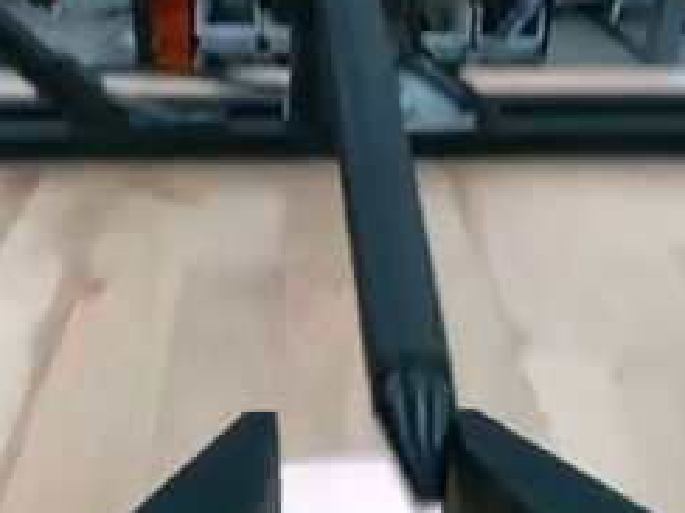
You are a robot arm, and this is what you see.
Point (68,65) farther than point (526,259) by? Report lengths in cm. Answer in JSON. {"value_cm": 7.9}
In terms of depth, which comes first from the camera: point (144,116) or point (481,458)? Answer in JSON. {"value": "point (481,458)"}
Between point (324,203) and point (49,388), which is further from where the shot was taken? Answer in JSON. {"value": "point (324,203)"}
